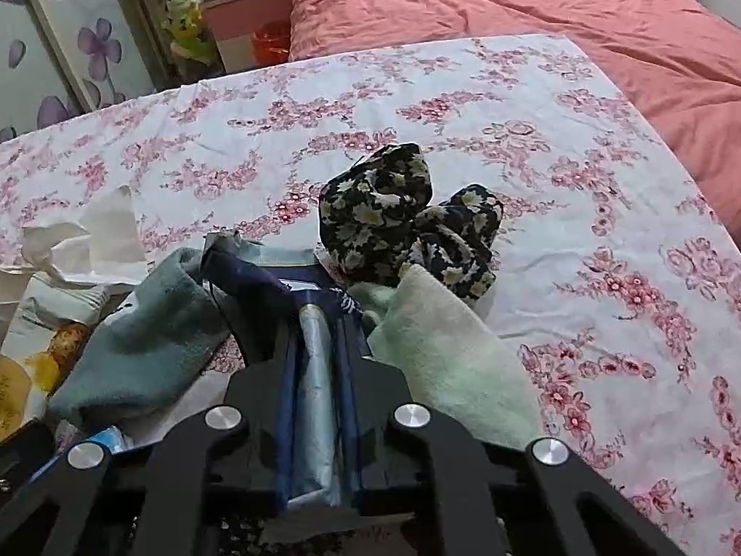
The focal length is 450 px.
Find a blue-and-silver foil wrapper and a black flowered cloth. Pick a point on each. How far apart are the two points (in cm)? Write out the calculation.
Blue-and-silver foil wrapper: at (316, 431), depth: about 8.5 cm
Black flowered cloth: at (407, 213), depth: about 16.4 cm
Difference in the image plane: about 5.6 cm
Depth difference = 16.4 - 8.5 = 7.9 cm
Straight-line distance = sqrt(difference in the image plane^2 + depth difference^2) = sqrt(5.6^2 + 7.9^2) = 9.7 cm
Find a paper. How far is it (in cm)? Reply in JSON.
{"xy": [80, 249], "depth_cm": 20.7}
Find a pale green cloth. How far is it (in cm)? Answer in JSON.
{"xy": [450, 351], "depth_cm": 12.6}
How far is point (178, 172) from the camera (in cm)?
29.3
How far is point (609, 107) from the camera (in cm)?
25.2
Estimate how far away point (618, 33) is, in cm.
87.1
